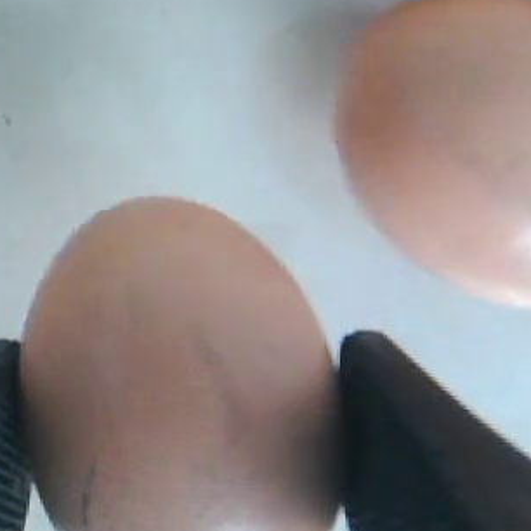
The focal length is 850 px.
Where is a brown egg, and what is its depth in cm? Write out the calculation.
Pixel: (177, 368)
Edges: (25, 405), (335, 405)
Size in the image = 335 - 25 = 310 px
Physical size ≈ 3.9 cm
Depth = focal length * physical size / size in the image = 850 * 3.9 / 310 = 10.7 cm
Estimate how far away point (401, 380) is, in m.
0.100
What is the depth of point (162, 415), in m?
0.097
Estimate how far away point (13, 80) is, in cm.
14.9
